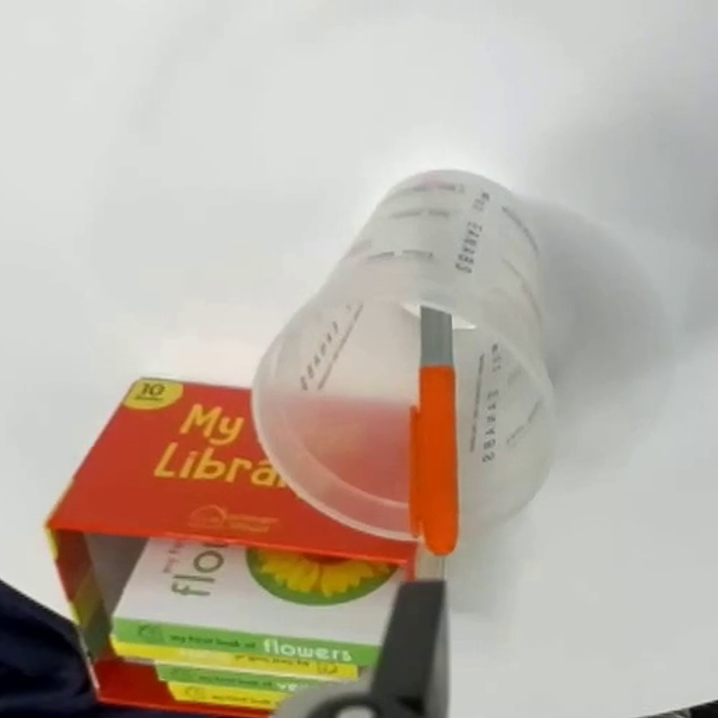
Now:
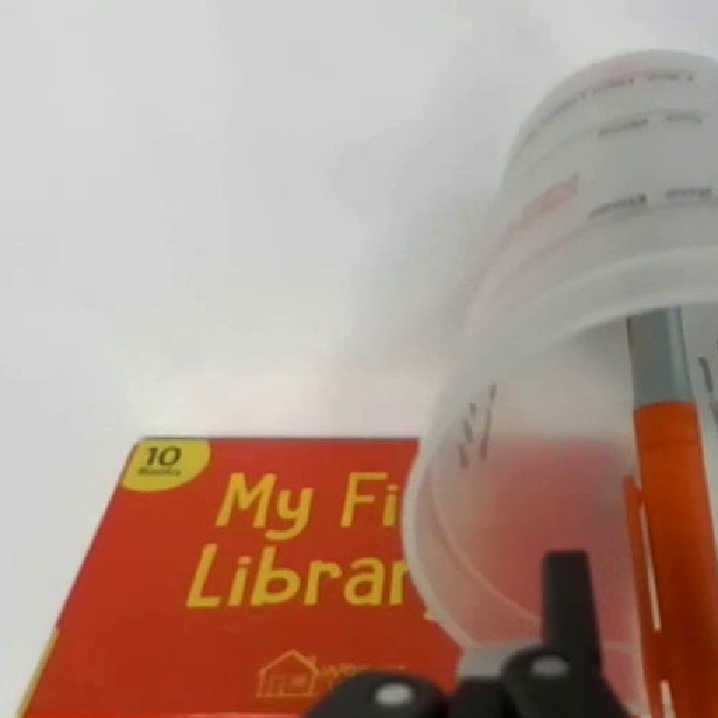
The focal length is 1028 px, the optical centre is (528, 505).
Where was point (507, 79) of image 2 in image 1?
[373, 179]
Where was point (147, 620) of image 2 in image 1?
[129, 480]
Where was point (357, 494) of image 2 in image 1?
hidden
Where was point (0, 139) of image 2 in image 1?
[75, 183]
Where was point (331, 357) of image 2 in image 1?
[264, 335]
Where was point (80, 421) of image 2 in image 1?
[101, 362]
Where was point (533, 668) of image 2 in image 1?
on the gripper
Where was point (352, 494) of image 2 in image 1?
hidden
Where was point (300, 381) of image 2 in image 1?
[244, 349]
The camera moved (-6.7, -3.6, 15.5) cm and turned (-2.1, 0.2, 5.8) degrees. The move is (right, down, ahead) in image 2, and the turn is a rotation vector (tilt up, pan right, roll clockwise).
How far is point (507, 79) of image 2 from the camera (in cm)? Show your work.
Match in image 1: (373, 179)
Lens distortion: small
Without the rotation = (373, 179) rotated by (2.1, -0.2, -5.8) degrees = (333, 155)
Disparity in x = 333 - 507 = -174 px
Pixels from centre = 333 - 528 = -195 px
Depth = (focal length * move right - pixels from centre * move ahead) / disparity = (1028 * (-6.7) - (-195) * 15.5) / (-174) = (-6887.6 - (-3022.5)) / (-174) = -3865.1 / (-174) = 22.2 cm
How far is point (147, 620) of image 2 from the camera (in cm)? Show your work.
Match in image 1: (129, 480)
Lens distortion: small
Without the rotation = (129, 480) rotated by (2.1, -0.2, -5.8) degrees = (122, 483)
Disparity in y = 483 - 620 = -137 px
Pixels from centre = 483 - 505 = -22 px
Depth = (focal length * move down - pixels from centre * move ahead) / disparity = (1028 * (-3.6) - (-22) * 15.5) / (-137) = (-3700.8 - (-341)) / (-137) = -3359.8 / (-137) = 24.5 cm
